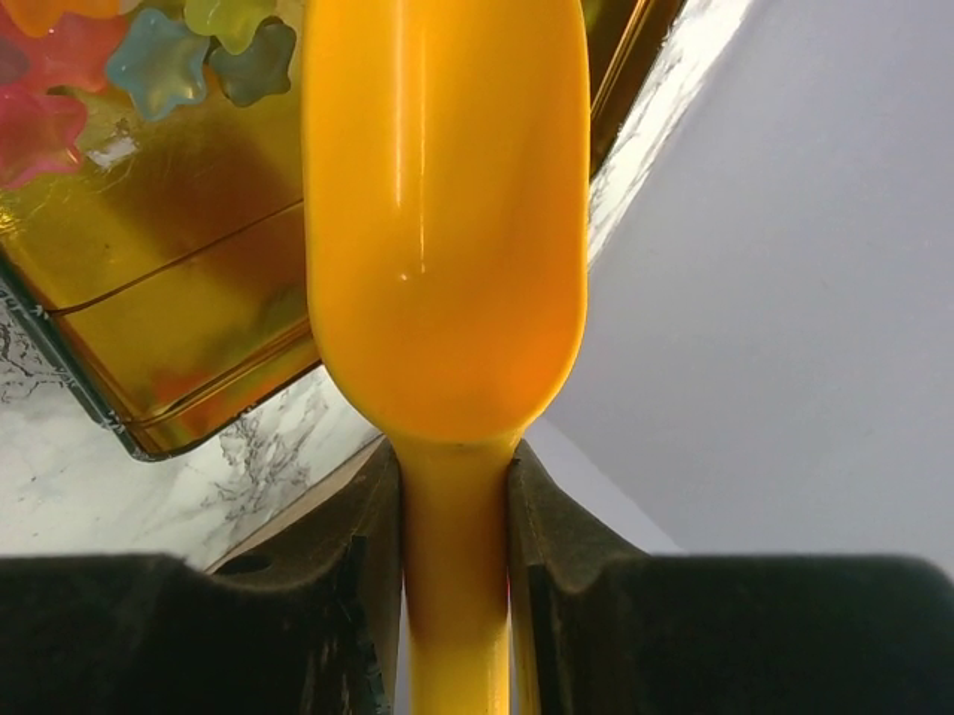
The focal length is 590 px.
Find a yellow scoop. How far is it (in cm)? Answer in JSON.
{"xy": [444, 127], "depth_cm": 12.3}
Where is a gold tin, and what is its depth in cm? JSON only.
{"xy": [154, 264], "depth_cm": 15.1}
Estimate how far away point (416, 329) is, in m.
0.126
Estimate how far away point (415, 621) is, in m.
0.123
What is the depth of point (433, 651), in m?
0.122
